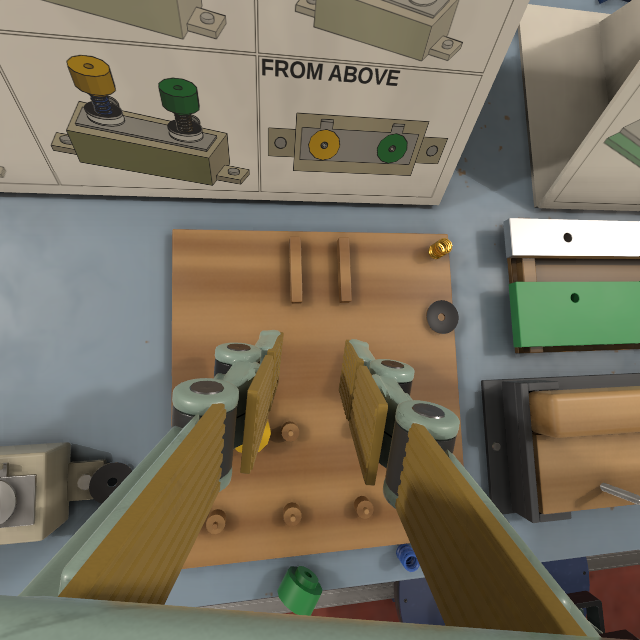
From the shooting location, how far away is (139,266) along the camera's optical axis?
0.27 metres

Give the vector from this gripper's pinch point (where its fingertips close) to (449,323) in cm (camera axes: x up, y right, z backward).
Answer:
(2.7, 10.4, -9.0)

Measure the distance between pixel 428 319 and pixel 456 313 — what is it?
0.02m

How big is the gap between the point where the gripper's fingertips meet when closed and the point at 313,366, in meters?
0.07

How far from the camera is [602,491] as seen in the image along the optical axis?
0.886 feet

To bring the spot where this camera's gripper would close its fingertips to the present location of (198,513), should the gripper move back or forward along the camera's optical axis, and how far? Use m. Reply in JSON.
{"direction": "back", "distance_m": 0.098}

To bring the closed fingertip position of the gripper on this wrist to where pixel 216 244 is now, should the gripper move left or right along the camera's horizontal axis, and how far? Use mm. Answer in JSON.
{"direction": "left", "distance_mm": 70}

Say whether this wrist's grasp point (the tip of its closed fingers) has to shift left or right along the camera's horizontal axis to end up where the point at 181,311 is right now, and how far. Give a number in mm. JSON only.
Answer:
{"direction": "left", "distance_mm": 93}

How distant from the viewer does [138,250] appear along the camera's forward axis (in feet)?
0.88

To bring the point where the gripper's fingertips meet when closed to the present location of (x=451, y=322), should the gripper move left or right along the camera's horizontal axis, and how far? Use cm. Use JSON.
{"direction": "right", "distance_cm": 10.6}

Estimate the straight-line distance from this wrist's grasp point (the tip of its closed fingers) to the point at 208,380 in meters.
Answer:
0.08

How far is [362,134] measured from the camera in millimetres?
246

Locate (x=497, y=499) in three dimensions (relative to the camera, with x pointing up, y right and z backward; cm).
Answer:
(-13.7, 13.6, -28.5)

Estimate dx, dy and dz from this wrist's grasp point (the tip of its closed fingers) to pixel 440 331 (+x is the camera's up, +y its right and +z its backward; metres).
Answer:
(0.021, 0.096, -0.087)

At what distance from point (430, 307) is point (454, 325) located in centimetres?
2.3

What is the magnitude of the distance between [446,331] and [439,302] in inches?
0.90

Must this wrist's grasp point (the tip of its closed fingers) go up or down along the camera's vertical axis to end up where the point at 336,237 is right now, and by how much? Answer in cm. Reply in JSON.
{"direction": "up", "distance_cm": 9.2}

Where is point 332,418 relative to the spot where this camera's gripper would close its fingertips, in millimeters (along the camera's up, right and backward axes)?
(-42, 13, -71)

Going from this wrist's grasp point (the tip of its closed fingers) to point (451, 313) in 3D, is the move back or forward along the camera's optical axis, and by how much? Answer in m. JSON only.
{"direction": "forward", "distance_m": 0.091}

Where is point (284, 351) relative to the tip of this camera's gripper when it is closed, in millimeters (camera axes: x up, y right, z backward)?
(7, -21, -70)
